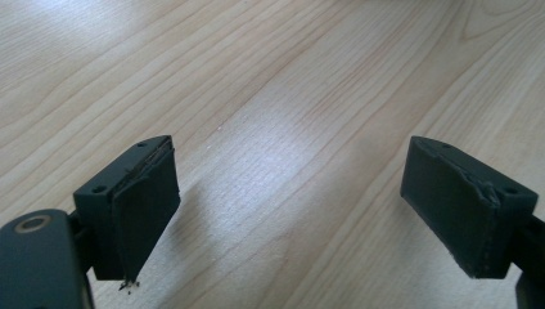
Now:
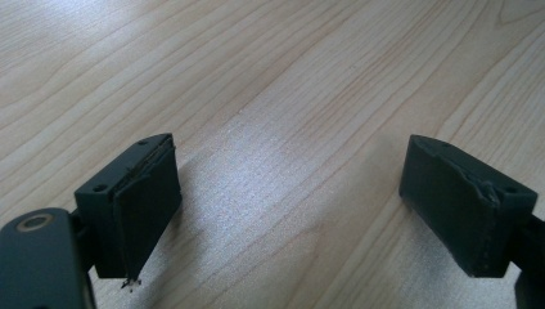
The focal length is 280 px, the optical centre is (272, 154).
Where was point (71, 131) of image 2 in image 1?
[64, 150]
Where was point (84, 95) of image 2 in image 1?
[75, 115]
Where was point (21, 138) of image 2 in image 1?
[17, 157]
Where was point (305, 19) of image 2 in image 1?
[281, 38]
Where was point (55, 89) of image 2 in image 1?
[49, 110]
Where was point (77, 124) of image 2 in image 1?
[70, 142]
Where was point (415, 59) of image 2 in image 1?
[383, 75]
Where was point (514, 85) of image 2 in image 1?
[474, 98]
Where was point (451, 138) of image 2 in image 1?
hidden
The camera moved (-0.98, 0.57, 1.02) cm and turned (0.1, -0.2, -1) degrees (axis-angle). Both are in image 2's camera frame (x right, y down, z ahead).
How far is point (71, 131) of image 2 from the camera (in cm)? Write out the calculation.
In image 1: (64, 150)
Lens distortion: small
Corrected for the turn = (64, 150) rotated by (-0.1, 0.2, 1) degrees = (66, 147)
Disparity in y = 147 - 131 = 16 px
Pixels from centre = 147 - 154 = -7 px
Depth = (focal length * move down - pixels from centre * move ahead) / disparity = (280 * 0.57 - (-7) * 1.02) / 16 = (159.6 - (-7.14)) / 16 = 166.74 / 16 = 10.4 cm
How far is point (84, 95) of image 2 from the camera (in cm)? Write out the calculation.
In image 1: (75, 115)
Lens distortion: small
Corrected for the turn = (75, 115) rotated by (-0.1, 0.2, 1) degrees = (77, 112)
Disparity in y = 112 - 95 = 17 px
Pixels from centre = 112 - 154 = -42 px
Depth = (focal length * move down - pixels from centre * move ahead) / disparity = (280 * 0.57 - (-42) * 1.02) / 17 = (159.6 - (-42.84)) / 17 = 202.44 / 17 = 11.9 cm
